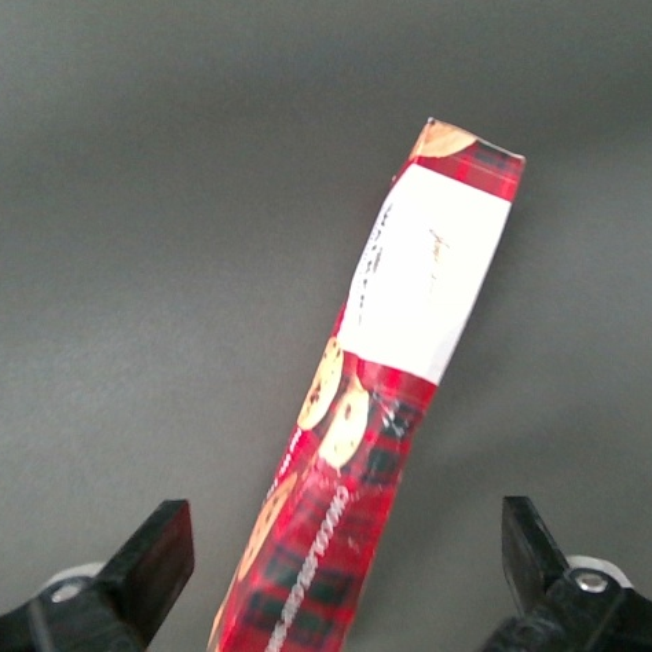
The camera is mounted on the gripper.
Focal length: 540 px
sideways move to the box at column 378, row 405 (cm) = right 1.1
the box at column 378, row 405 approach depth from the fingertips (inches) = 1.6
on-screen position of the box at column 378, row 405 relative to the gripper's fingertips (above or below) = above
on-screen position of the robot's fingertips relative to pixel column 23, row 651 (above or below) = above
